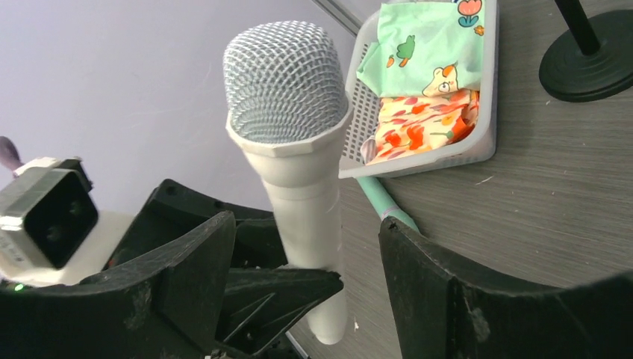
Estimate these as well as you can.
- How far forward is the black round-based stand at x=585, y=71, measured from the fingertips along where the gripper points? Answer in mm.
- 249 millimeters
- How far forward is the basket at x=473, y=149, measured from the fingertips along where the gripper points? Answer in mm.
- 176 millimeters
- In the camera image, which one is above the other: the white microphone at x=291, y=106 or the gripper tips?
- the white microphone at x=291, y=106
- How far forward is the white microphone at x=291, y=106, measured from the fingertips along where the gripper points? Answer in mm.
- 13 millimeters
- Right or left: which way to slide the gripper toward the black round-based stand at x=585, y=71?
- right
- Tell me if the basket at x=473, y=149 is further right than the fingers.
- yes
